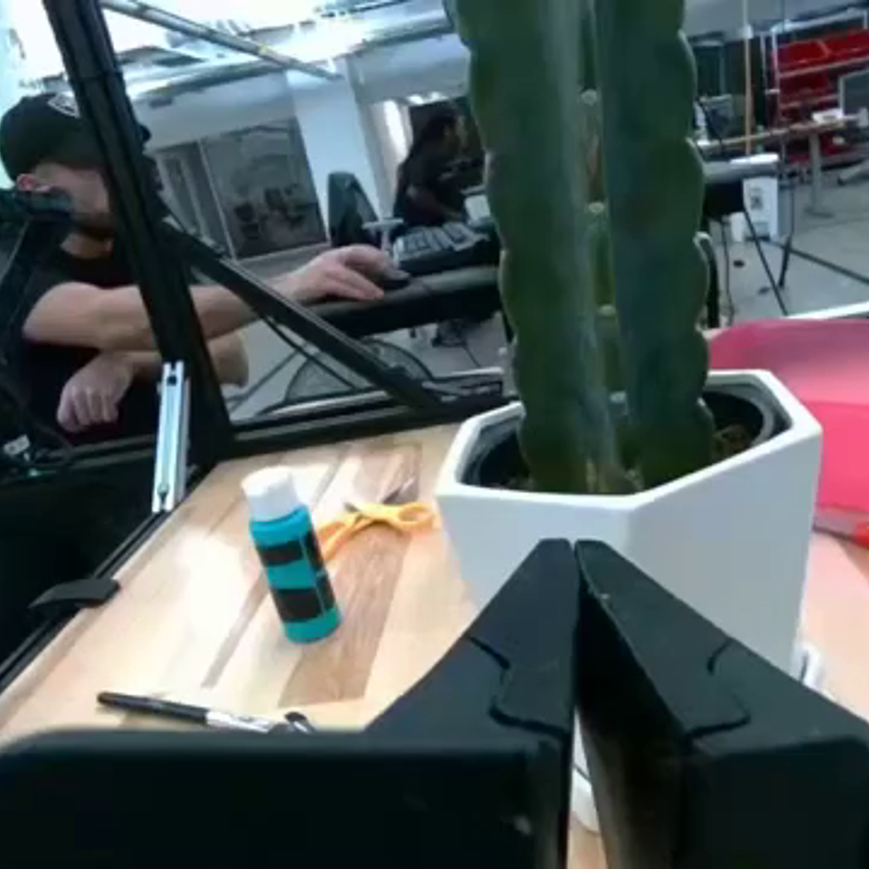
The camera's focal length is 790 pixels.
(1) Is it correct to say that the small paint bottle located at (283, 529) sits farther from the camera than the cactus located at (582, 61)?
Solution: Yes.
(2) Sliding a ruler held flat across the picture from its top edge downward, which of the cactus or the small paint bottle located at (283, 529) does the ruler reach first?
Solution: The cactus.
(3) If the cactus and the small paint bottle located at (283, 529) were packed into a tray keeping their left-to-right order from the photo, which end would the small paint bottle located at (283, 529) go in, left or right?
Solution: Left.
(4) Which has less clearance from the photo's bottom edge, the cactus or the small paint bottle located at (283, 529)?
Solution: The small paint bottle.
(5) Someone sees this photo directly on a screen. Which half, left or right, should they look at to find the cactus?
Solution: Right.
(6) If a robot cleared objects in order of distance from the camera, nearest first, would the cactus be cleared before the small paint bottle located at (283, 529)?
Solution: Yes.
